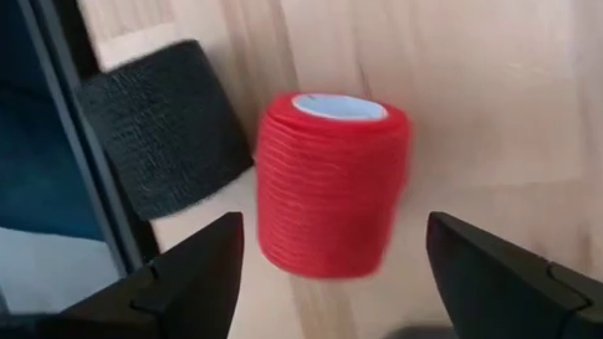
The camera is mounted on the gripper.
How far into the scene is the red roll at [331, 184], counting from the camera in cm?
10.5 centimetres.

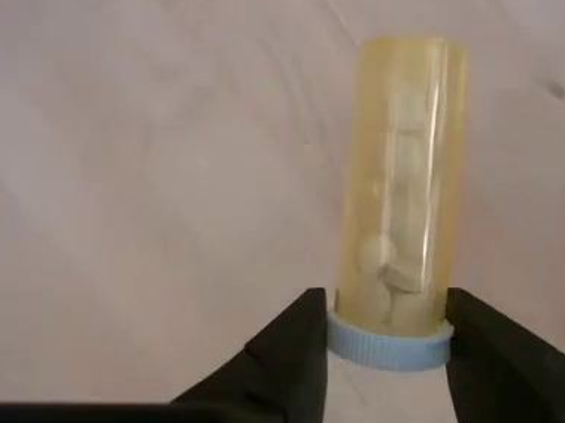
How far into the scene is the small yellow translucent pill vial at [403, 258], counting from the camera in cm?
9.1 centimetres.

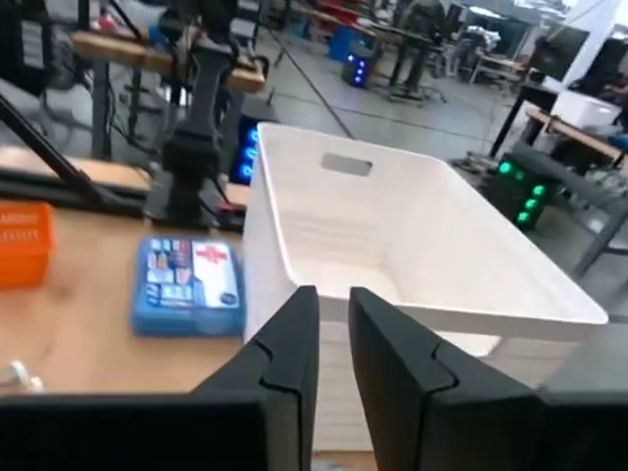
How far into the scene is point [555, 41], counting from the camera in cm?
359.3 centimetres.

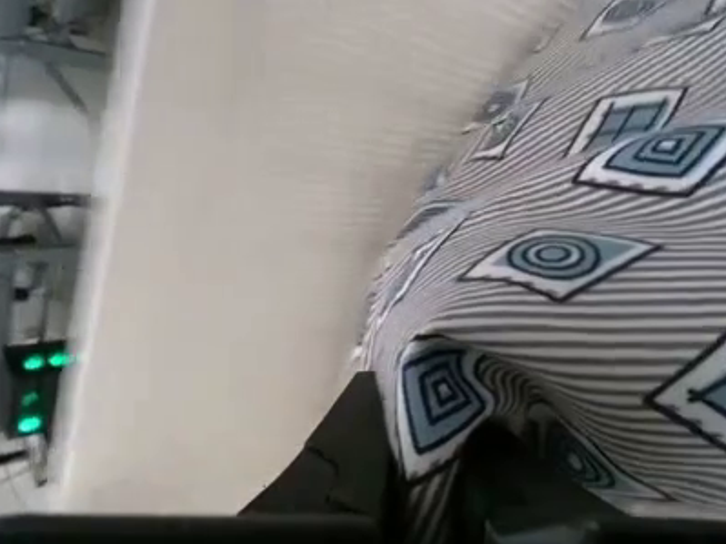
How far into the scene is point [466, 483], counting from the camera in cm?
6.7 centimetres.

